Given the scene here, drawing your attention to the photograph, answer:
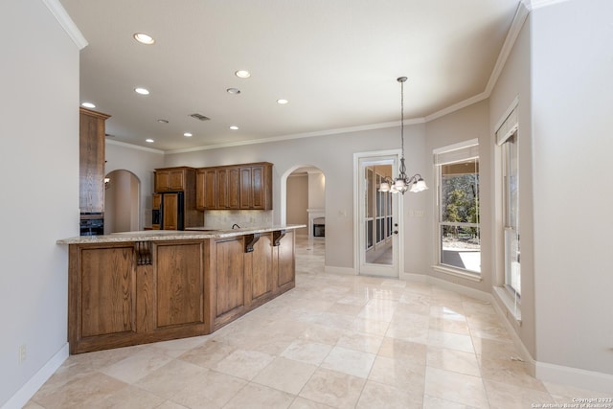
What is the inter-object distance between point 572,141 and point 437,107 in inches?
104

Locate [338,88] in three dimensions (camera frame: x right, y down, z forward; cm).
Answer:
(43, -156, 376)

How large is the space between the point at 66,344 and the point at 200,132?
4.36 m

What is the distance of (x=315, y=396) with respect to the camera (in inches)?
76.0

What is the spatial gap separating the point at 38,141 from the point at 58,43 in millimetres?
913

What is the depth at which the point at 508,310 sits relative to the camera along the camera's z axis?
295cm

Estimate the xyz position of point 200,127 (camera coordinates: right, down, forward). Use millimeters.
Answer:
(-2086, -1510, 5500)

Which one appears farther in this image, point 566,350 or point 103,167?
point 103,167

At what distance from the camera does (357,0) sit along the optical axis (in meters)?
2.17

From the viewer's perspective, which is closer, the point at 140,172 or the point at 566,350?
the point at 566,350

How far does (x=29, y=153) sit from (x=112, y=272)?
1179 mm

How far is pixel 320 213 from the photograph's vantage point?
11.7 metres

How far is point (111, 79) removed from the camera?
346 centimetres

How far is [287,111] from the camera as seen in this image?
462 centimetres

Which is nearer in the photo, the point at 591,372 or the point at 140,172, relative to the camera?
the point at 591,372

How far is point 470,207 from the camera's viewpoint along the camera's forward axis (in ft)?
13.9

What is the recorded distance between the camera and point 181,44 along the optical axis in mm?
2729

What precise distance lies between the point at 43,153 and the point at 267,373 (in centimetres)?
241

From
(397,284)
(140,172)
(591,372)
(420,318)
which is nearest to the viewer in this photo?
(591,372)

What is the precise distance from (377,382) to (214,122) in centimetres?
475

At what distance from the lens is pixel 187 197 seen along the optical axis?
663 cm

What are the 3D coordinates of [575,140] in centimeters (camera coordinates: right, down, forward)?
(197, -47, 205)

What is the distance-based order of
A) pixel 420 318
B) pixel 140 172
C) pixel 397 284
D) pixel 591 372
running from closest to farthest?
1. pixel 591 372
2. pixel 420 318
3. pixel 397 284
4. pixel 140 172
